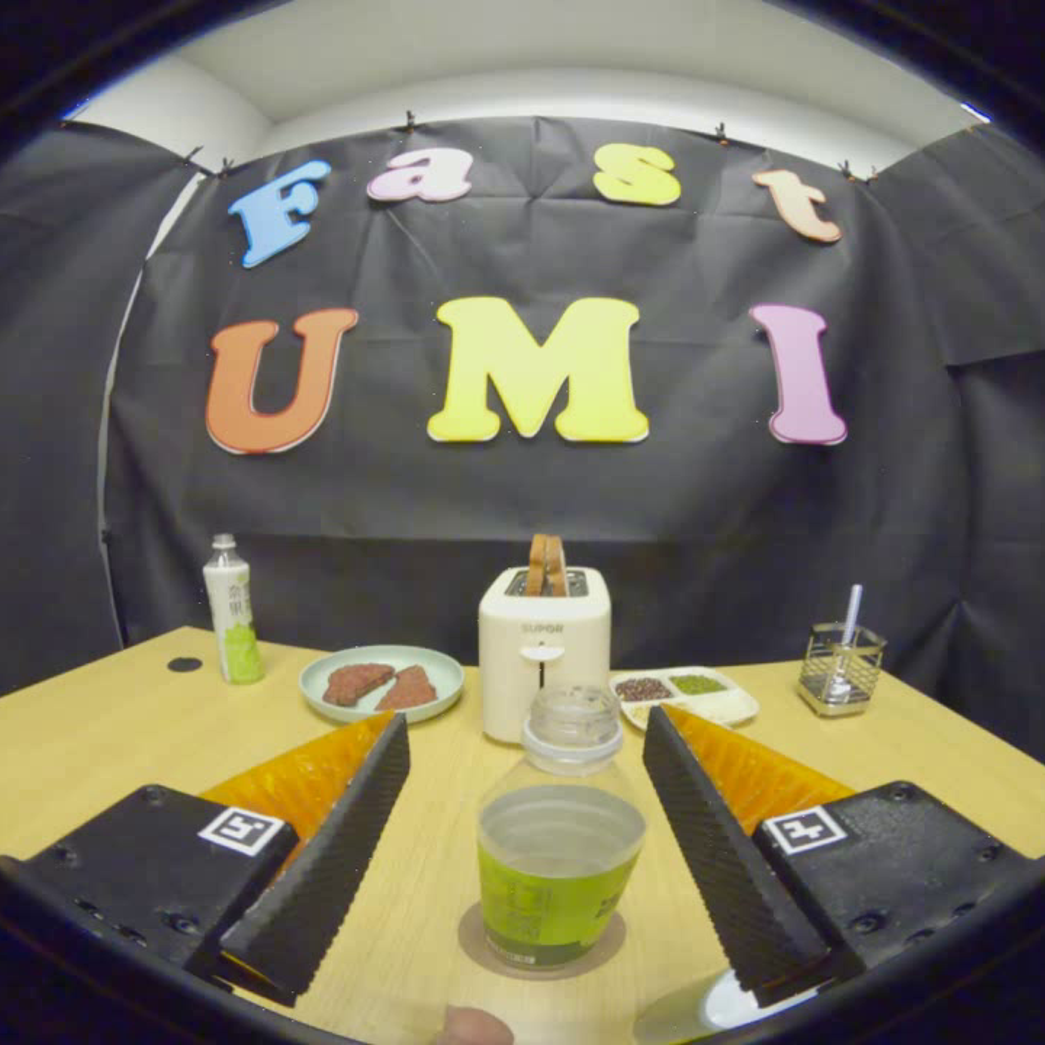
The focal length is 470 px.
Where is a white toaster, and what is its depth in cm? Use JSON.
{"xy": [542, 629], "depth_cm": 40.4}
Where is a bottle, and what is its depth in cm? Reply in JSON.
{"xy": [225, 571], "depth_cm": 48.0}
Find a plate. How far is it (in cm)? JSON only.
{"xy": [367, 655], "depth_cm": 58.8}
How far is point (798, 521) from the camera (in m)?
0.669
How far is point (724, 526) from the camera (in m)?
0.677
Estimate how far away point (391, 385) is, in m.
0.702
